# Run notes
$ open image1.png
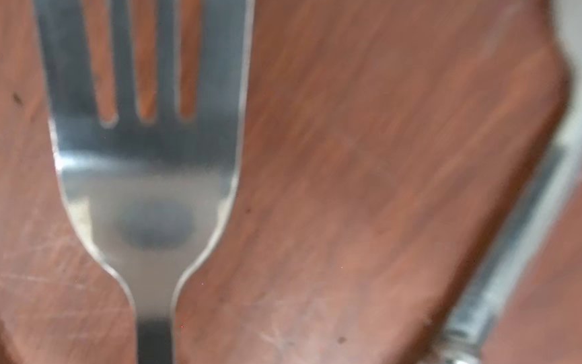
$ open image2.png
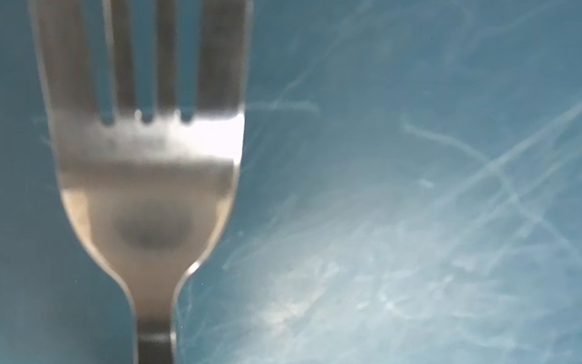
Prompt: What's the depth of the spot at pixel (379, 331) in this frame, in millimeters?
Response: 107

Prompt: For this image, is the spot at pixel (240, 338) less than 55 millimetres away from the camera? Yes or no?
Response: No.

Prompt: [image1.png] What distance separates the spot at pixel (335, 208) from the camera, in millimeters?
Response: 79

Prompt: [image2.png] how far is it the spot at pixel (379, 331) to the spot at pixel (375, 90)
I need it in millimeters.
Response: 50

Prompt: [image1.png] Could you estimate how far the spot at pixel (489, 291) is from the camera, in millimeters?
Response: 86

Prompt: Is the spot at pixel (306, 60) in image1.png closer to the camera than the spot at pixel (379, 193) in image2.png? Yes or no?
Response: Yes.

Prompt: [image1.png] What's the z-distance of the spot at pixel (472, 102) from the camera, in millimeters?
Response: 77

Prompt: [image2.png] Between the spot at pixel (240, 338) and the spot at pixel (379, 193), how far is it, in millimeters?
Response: 41

